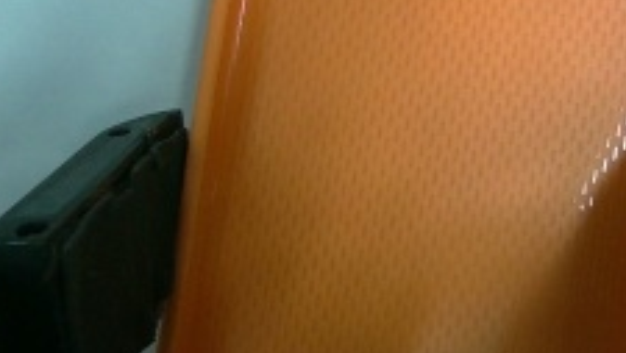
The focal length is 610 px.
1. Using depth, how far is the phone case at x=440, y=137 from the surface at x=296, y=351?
3.8cm
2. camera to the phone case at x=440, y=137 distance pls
8.8cm
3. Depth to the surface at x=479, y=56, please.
8.7cm
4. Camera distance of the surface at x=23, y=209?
6.9cm
